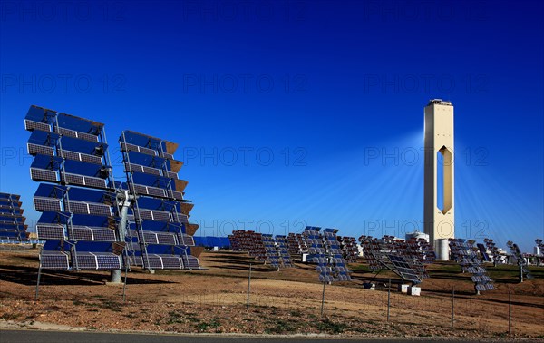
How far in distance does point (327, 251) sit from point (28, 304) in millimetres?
33244

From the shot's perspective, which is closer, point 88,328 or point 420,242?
point 88,328

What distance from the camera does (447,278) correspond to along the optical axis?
182ft

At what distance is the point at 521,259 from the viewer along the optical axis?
2074 inches

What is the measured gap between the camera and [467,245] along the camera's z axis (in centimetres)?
4678

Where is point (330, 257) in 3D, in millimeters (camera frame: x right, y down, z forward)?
(5281, 7738, 42375)

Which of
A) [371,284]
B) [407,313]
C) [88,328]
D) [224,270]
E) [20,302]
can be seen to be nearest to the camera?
[88,328]

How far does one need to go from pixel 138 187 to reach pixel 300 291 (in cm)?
1233

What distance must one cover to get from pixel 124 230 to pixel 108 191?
239 cm

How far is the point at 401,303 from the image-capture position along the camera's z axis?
1099 inches

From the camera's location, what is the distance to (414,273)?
138ft

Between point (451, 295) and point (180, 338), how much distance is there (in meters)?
30.1

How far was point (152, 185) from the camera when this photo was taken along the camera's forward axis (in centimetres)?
2875

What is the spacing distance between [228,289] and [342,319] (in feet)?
38.7

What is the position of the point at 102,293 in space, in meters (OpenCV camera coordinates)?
(-7.89, 5.66, 21.77)

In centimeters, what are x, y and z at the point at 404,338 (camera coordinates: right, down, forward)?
(431, 543, 1522)

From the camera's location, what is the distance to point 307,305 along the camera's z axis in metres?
22.7

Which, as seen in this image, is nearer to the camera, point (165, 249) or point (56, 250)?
point (56, 250)

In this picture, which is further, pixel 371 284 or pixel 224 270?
pixel 224 270

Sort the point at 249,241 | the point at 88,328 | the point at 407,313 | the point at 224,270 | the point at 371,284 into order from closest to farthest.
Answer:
the point at 88,328 → the point at 407,313 → the point at 371,284 → the point at 224,270 → the point at 249,241

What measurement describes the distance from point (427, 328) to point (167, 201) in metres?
17.4

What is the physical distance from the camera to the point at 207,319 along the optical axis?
16.0m

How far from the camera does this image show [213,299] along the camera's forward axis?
22.3 metres
